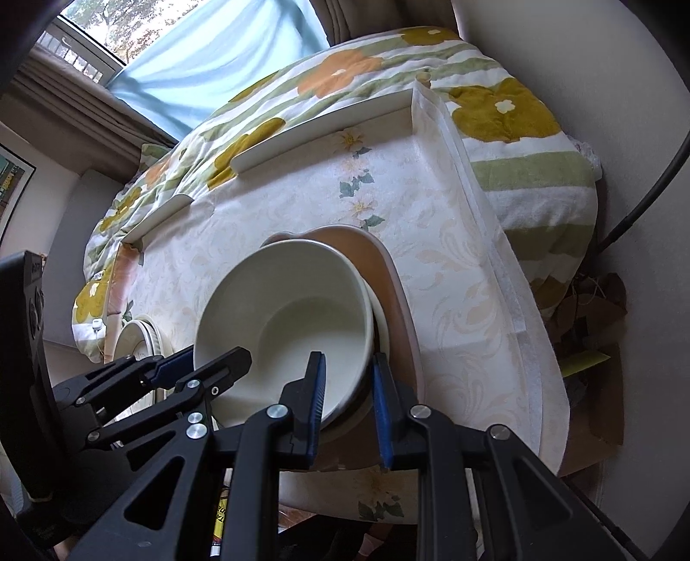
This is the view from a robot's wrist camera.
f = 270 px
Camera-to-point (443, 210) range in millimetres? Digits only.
202
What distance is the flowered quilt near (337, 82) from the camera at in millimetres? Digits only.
605
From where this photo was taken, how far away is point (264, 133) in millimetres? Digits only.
651
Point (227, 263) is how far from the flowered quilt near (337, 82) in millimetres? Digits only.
689
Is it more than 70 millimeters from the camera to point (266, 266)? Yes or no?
yes
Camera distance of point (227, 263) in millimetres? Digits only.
282
